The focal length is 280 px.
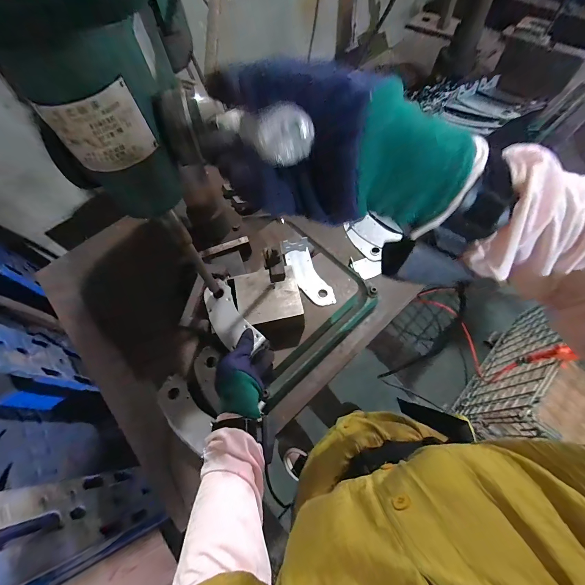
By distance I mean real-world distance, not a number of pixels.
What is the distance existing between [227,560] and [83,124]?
43.0 centimetres

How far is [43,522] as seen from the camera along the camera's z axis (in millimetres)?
488

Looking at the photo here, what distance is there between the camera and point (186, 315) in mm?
549

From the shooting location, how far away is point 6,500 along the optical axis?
0.460 meters

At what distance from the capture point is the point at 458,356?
131.0cm

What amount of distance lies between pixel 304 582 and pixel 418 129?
12.17 inches

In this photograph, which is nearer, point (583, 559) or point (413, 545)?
point (583, 559)

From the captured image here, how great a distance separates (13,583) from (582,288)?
757mm

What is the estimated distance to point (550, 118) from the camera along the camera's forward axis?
923mm

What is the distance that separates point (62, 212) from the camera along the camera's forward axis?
1.148 meters

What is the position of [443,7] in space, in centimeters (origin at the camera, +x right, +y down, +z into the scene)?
(61.8, -116.4, 115.9)

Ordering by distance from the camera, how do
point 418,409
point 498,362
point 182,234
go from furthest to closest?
1. point 498,362
2. point 418,409
3. point 182,234

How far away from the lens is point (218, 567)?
0.288m

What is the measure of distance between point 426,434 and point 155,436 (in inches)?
22.60

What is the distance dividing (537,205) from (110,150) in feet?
1.092

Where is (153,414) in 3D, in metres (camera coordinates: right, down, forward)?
(-0.325, 0.284, 0.663)

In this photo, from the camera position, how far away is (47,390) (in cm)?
82.6

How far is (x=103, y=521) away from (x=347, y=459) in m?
0.595

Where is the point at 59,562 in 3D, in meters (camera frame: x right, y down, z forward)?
(-0.389, 0.451, 0.473)

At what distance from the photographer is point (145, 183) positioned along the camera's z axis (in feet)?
0.986

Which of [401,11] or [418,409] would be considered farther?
[401,11]

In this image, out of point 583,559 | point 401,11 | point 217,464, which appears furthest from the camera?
point 401,11

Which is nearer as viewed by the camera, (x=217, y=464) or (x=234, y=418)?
(x=217, y=464)
